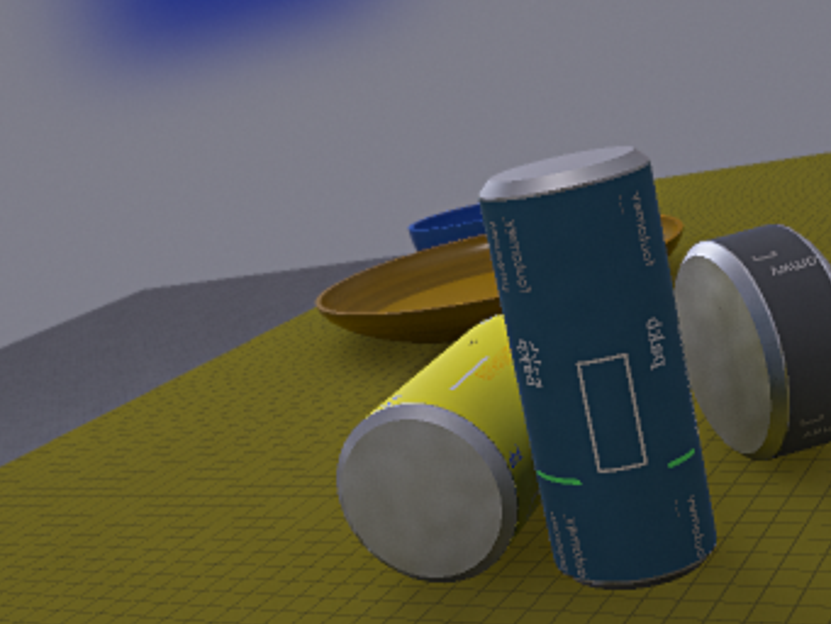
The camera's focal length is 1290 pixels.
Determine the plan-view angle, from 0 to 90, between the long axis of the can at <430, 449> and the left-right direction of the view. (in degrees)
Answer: 68 degrees
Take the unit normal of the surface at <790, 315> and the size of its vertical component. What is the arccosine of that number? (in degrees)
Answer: 64 degrees
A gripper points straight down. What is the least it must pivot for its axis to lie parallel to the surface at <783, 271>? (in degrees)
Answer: 49 degrees
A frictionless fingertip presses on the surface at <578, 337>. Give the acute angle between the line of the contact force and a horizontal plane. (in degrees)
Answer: 0 degrees
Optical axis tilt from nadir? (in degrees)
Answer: 79 degrees
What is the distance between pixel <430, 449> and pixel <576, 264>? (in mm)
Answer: 85 mm
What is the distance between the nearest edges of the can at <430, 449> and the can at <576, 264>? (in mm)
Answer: 4 mm
